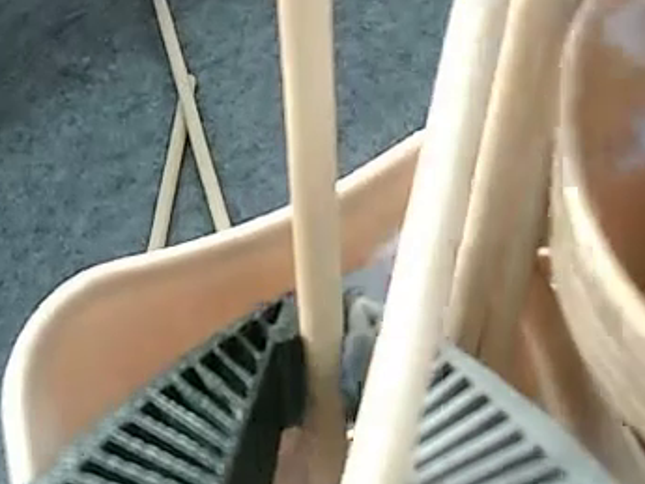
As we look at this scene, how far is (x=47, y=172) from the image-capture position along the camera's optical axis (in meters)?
0.329

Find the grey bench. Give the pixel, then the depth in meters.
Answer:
[36, 113], 0.343 meters

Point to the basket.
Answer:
(129,316)

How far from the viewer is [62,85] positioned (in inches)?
13.70

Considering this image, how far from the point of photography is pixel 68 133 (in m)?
0.336

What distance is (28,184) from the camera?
1.077 ft

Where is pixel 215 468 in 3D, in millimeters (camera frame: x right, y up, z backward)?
(-12, -25, -98)

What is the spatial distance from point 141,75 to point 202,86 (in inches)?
1.08

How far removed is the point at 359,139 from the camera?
310 mm

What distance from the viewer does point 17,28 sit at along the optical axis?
367 millimetres

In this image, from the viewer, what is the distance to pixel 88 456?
9.6 cm

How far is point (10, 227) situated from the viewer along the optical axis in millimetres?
321

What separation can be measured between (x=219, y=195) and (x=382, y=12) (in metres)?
0.098

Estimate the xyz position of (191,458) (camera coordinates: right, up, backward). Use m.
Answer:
(-0.015, -0.024, -0.099)
